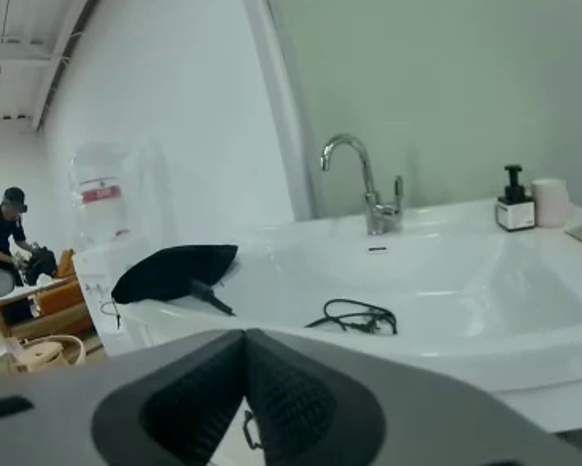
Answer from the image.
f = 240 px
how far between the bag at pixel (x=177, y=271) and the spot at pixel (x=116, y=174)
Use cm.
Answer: 86.9
